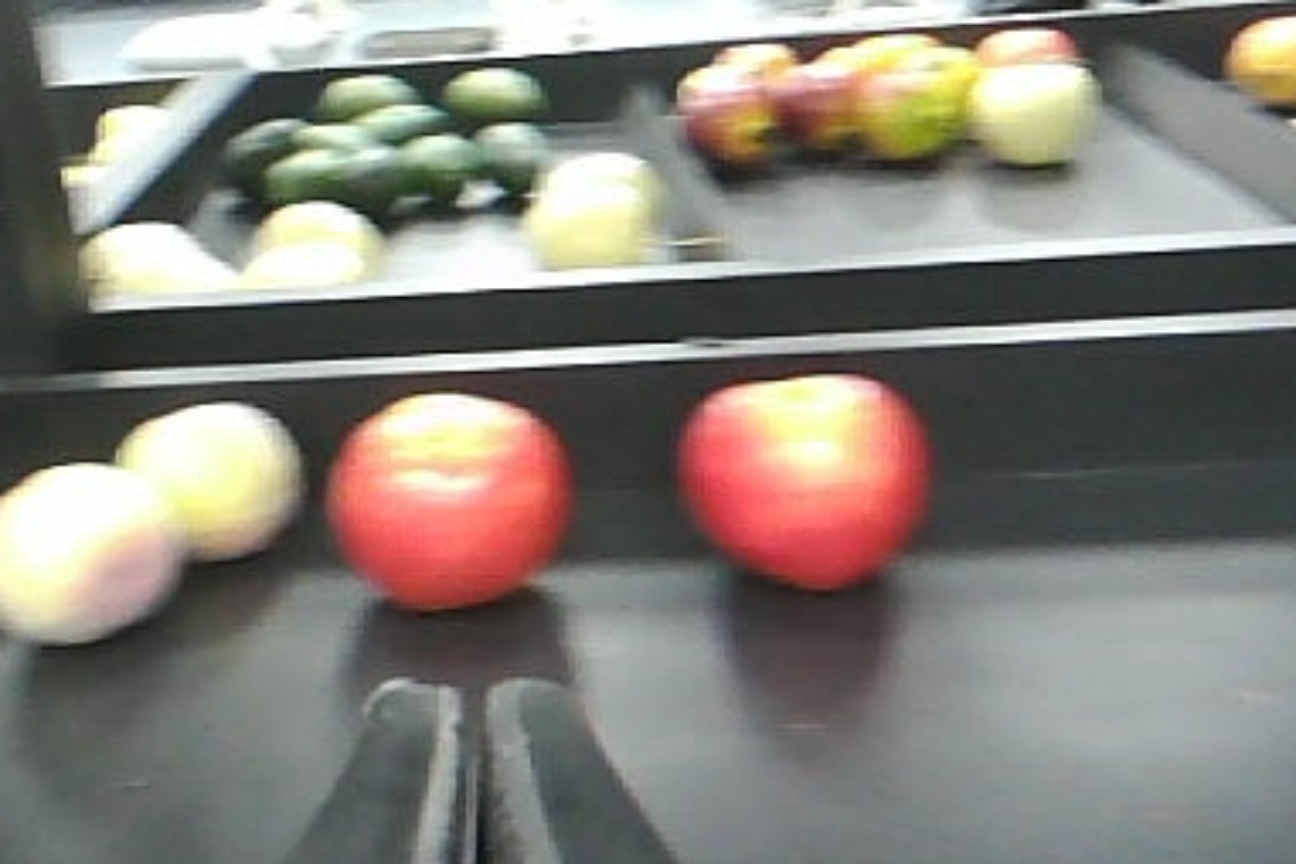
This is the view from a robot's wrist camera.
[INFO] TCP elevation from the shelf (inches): 11.1
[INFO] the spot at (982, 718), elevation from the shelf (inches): 0.0
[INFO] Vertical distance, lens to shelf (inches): 14.0
